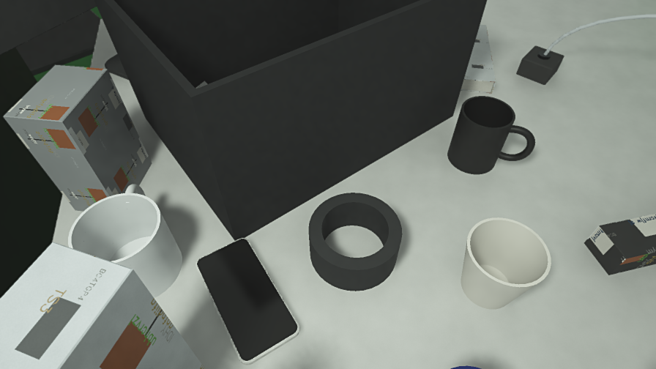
From the viewpoint of this photo, the phone @ (247,301) is 445 mm away.
The box @ (80,134) and the cup @ (503,261) are 489 mm apart.
The box @ (80,134) has a depth from the camera of 440 mm.
